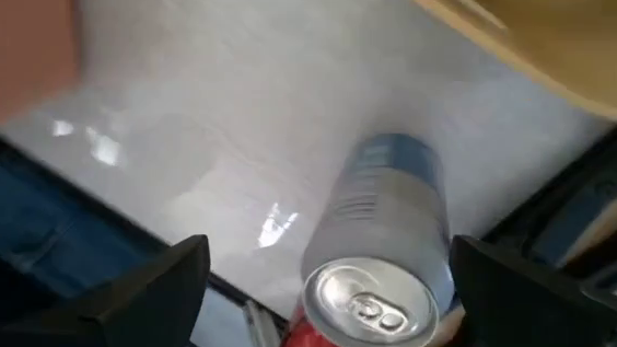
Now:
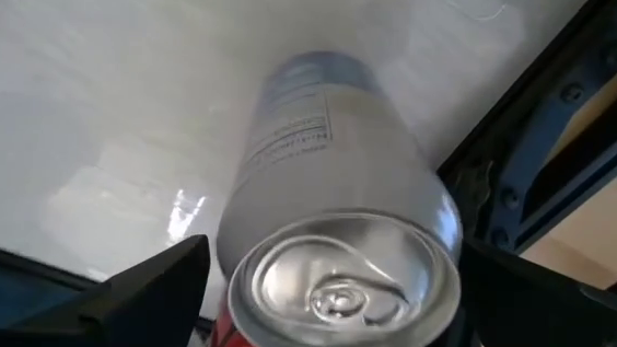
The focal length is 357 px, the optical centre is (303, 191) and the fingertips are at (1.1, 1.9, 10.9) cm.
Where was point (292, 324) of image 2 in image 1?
[337, 318]
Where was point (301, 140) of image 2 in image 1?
[357, 210]
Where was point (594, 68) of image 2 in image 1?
out of view
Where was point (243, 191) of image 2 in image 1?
[320, 231]
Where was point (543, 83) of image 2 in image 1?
[581, 177]
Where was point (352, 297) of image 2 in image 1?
[374, 308]
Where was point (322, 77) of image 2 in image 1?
[390, 160]
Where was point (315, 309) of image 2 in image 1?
[351, 310]
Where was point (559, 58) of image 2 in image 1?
[599, 157]
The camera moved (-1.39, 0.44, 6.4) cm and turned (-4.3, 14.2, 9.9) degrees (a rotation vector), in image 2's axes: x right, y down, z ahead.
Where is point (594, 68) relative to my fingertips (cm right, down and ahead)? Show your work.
Match in image 1: out of view, so can't triangulate
Estimated depth ≈ 15.8 cm
Right of the camera ≈ 13.1 cm
Down from the camera ≈ -5.5 cm
Offset = (right, down, depth) − fingertips = (13.1, -5.5, 15.8) − (1.1, 1.9, 10.9) = (12.0, -7.4, 4.9) cm
Between the fingers? no
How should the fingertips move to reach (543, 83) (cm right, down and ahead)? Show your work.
Match in image 1: (581, 177)
Lens distortion: small
Corrected for the turn = (581, 177) rotated by (4.3, -14.2, -9.9) degrees = (454, 119)
Disparity in x = 454 − 543 = -89 px
Pixels from centre = 454 − 303 = 151 px
Depth = (focal length × move right − pixels from centre × move ahead) / disparity = (357 × (-1.39) − 151 × 6.4) / (-89) = (-496.23 − 966.4) / (-89) = -1462.63 / (-89) = 16.4 cm
Right of the camera ≈ 11.2 cm
Down from the camera ≈ -5.0 cm
Offset = (right, down, depth) − fingertips = (11.2, -5.0, 16.4) − (1.1, 1.9, 10.9) = (10.1, -6.9, 5.5) cm
Between the fingers? no
